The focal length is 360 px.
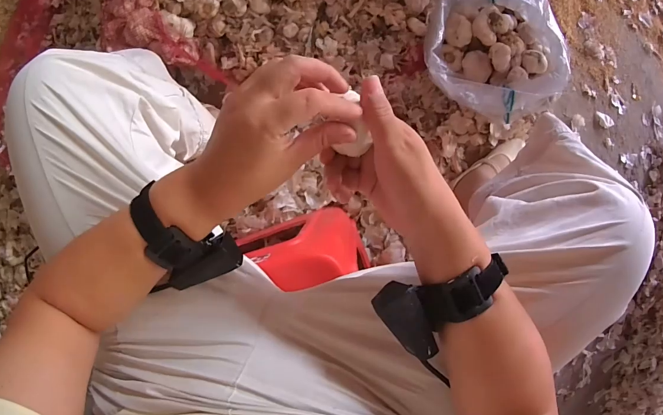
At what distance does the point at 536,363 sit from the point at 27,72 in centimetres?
56.4

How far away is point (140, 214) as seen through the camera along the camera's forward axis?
0.261 meters

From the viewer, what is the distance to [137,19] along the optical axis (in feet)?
1.738

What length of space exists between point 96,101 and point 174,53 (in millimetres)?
342

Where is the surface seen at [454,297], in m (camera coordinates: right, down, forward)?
(0.094, 0.069, 0.261)

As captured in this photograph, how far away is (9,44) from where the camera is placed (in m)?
0.658

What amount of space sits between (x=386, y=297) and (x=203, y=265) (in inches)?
6.21

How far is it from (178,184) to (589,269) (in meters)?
0.370

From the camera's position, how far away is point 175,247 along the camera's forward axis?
265mm

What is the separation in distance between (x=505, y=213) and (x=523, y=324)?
0.498ft

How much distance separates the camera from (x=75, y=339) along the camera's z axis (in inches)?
9.51

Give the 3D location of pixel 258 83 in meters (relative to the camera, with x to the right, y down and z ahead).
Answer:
(-0.050, -0.085, 0.236)

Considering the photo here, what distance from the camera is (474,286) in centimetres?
25.7

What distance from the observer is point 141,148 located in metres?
0.379

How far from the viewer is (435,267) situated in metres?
0.272

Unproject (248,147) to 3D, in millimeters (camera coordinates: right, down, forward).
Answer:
(-56, -40, 237)

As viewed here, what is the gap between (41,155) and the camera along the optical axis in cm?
28.0

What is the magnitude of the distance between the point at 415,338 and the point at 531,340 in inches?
3.85
